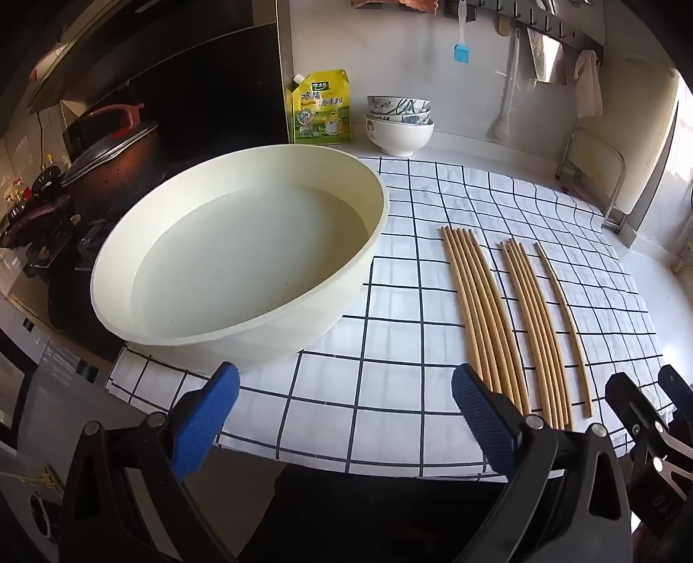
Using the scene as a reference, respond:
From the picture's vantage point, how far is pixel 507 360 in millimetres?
188

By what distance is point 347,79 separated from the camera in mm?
430

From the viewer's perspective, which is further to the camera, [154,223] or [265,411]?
[154,223]

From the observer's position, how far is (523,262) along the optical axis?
0.265 meters

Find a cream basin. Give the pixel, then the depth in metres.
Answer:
(243,247), 0.252 metres

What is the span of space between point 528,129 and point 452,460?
0.677 metres

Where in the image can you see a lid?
(105, 147)

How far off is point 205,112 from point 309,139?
0.831ft

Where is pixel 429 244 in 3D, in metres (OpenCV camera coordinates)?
(0.093, -0.052, 0.285)

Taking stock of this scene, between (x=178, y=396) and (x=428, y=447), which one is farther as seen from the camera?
(x=178, y=396)

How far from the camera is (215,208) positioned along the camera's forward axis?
305mm

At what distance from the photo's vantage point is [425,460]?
143 millimetres

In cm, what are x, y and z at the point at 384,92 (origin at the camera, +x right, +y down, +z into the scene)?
(8.1, -42.6, 44.8)

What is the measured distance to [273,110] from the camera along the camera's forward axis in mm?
434

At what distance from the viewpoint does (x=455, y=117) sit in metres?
0.464

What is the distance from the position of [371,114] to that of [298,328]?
44.4 cm

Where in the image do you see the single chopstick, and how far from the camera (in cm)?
(571, 330), 20.2 cm

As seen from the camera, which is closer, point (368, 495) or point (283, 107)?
point (368, 495)

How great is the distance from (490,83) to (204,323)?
66.8 centimetres

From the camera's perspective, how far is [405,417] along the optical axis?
6.54 inches
